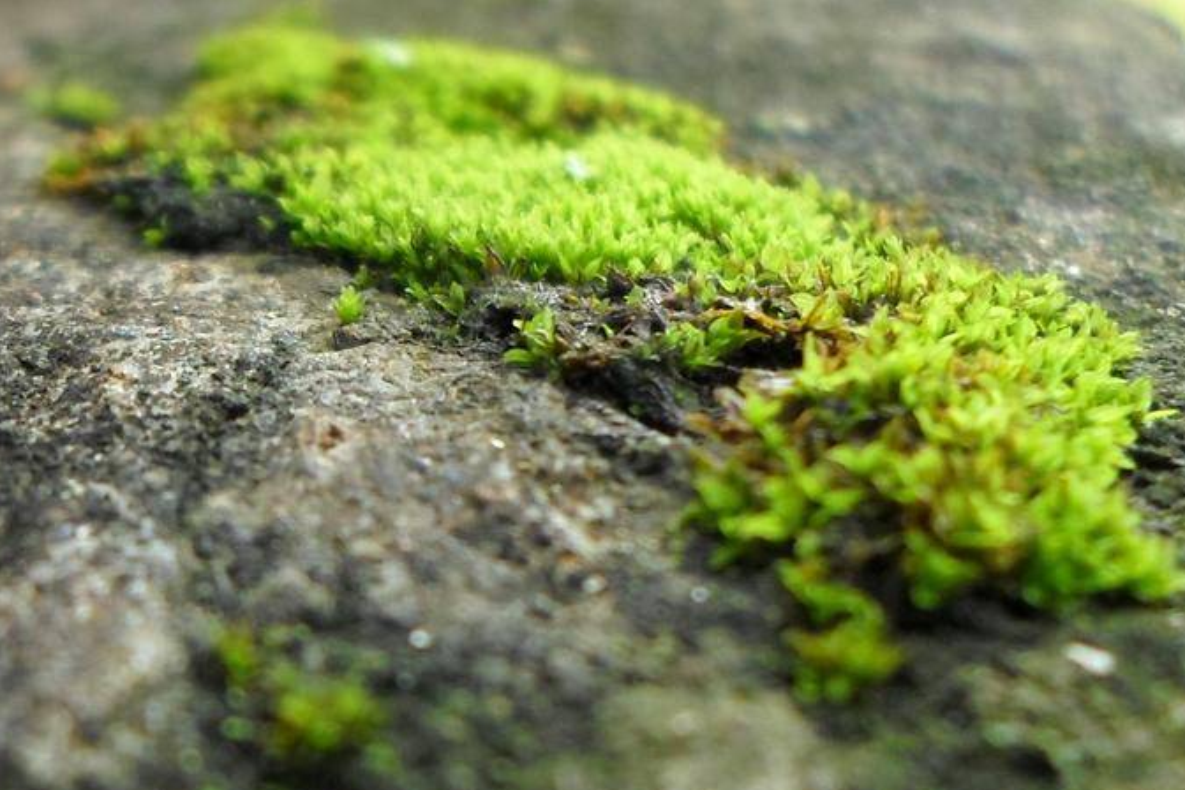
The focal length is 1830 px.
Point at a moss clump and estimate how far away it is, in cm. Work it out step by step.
Position in the image: (692, 297)
Edges: (205, 73), (1177, 575)
Apparent span = sqrt((1177 - 205)^2 + (575 - 73)^2) = 1094 px
Actual span: about 7.8 cm
Distance = focal length * actual span / apparent span = 1830 * 7.8 / 1094 = 13.0 cm
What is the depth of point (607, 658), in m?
0.107
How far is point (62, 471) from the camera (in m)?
0.121
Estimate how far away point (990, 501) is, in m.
0.112
